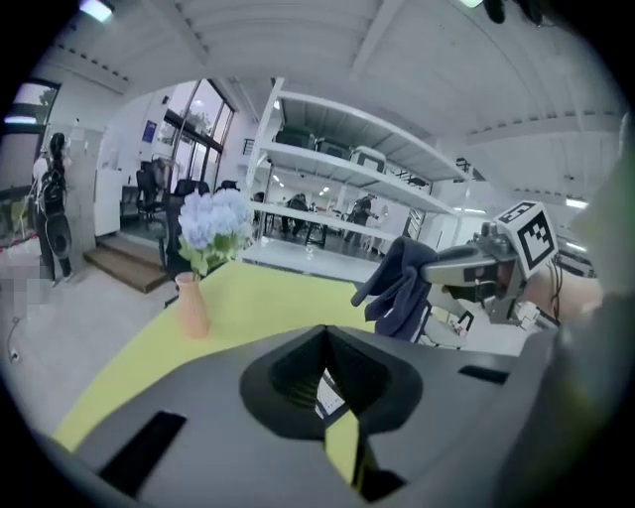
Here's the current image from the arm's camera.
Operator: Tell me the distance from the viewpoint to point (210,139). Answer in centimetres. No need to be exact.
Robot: 394 cm
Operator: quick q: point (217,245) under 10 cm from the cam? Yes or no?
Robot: no
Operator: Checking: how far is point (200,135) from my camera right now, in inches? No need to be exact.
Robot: 133 in
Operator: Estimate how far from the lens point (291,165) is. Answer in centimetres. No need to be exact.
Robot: 128 cm
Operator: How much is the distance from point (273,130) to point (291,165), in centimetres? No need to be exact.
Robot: 593 cm
